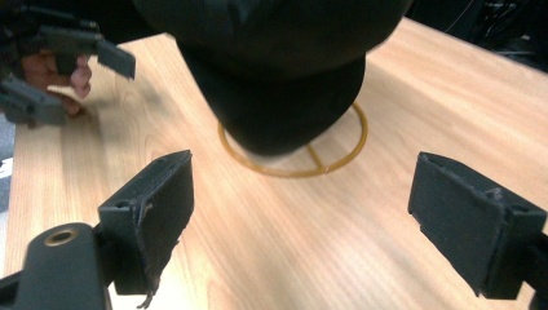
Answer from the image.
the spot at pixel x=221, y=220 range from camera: 22.7 cm.
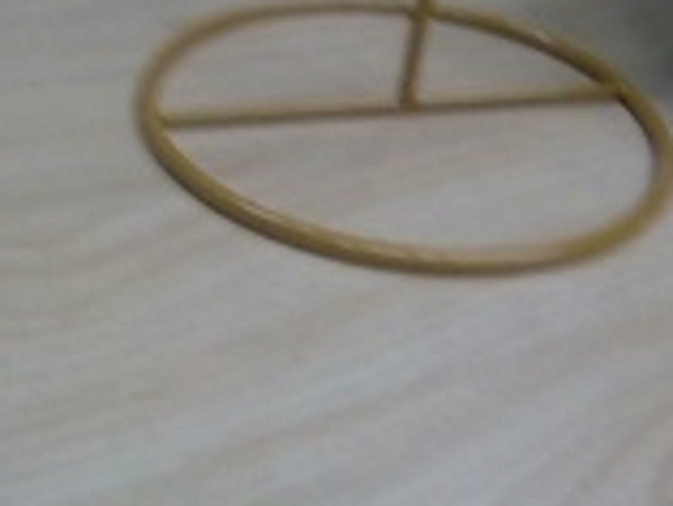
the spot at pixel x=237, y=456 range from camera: 17.2 cm.
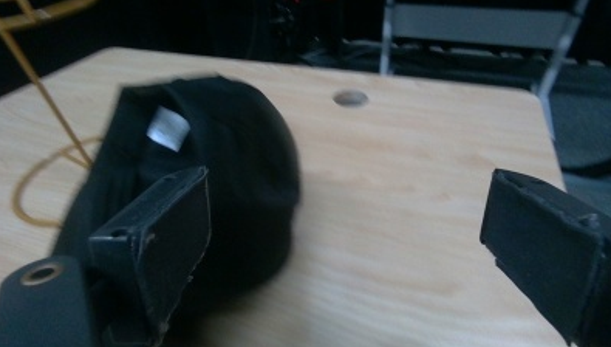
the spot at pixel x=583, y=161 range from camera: 121.3 cm.
